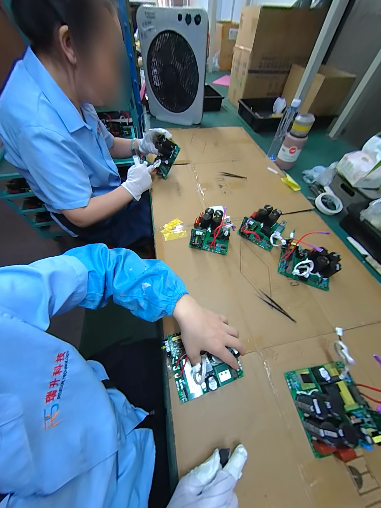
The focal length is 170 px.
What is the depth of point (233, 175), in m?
0.746
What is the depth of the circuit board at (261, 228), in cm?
54.1
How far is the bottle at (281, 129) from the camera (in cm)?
77.0
